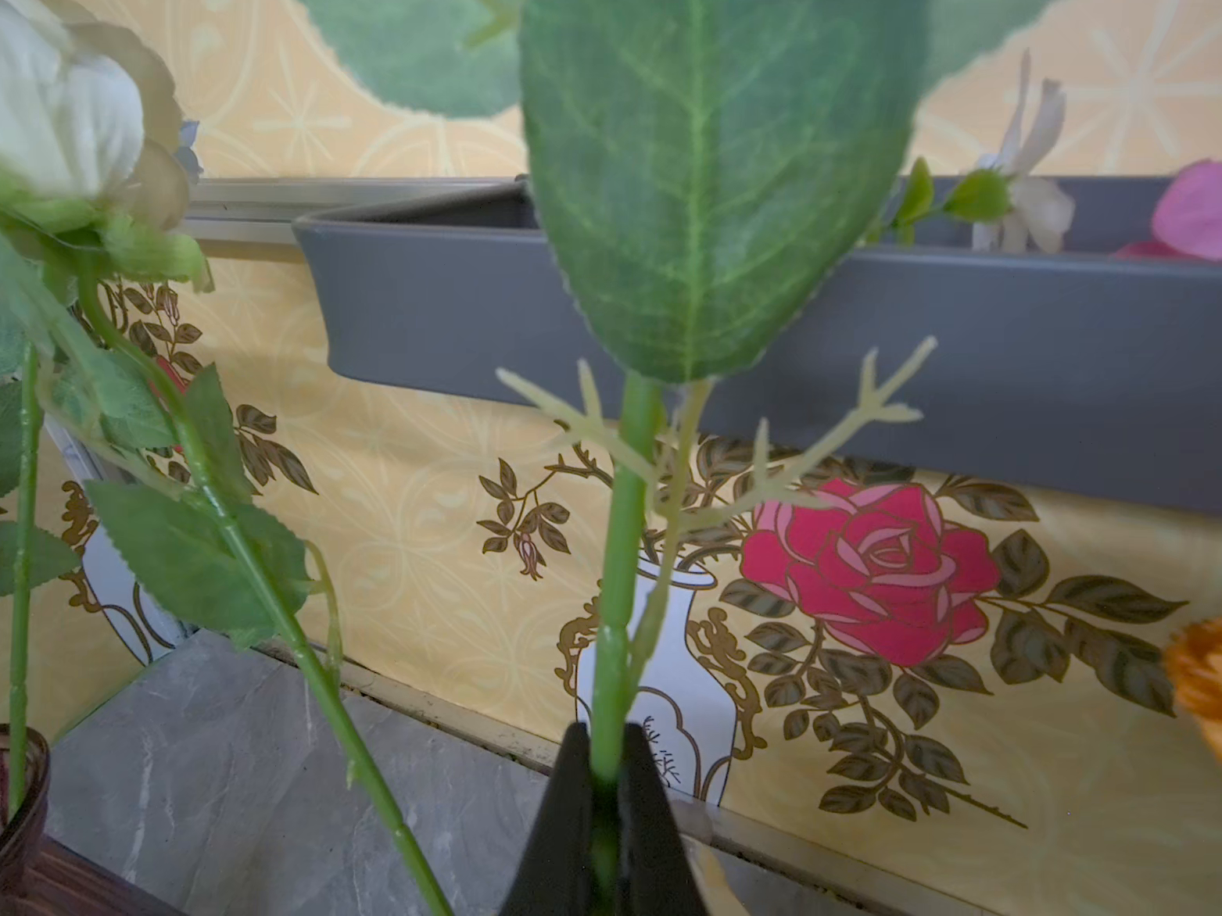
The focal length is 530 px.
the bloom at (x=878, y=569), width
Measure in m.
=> I'd say 0.114 meters.
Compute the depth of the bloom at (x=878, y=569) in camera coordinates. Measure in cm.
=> I'd estimate 28.4 centimeters.
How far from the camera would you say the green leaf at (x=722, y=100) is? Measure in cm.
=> It's roughly 4.9 centimeters from the lens.
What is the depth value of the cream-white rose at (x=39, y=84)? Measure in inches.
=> It's about 4.9 inches away.
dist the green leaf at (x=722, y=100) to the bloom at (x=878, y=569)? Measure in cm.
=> Roughly 28.8 centimeters.
